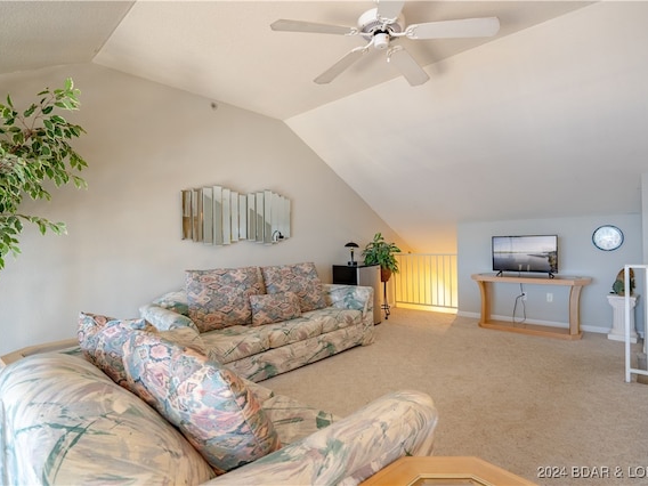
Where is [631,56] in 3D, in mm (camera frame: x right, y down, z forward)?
(2241, -1359, 2493)

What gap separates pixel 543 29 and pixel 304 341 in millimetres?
3120

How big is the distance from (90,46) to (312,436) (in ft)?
10.0

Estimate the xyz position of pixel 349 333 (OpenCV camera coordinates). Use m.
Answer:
(0.27, 0.95, 3.68)

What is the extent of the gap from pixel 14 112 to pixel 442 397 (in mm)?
3287

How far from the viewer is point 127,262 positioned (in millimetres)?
3177

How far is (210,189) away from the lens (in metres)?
3.70

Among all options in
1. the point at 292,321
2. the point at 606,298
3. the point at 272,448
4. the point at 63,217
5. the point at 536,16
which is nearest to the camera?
the point at 272,448

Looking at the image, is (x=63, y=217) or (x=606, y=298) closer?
(x=63, y=217)

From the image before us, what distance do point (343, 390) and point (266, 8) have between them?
271cm

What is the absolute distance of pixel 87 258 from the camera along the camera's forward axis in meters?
2.95

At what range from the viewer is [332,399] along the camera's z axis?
2591 millimetres

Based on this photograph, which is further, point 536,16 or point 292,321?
point 292,321

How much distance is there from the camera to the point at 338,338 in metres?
3.55

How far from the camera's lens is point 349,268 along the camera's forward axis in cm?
471

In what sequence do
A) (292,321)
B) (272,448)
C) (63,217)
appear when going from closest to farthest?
(272,448)
(63,217)
(292,321)

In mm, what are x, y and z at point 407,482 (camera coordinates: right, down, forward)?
(221, 626, 916)

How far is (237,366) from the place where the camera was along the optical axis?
9.12 ft

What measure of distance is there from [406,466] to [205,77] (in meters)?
3.35

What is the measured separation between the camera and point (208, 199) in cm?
368

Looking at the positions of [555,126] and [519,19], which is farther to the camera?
[555,126]

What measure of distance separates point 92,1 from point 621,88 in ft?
12.2

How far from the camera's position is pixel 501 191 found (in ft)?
14.4
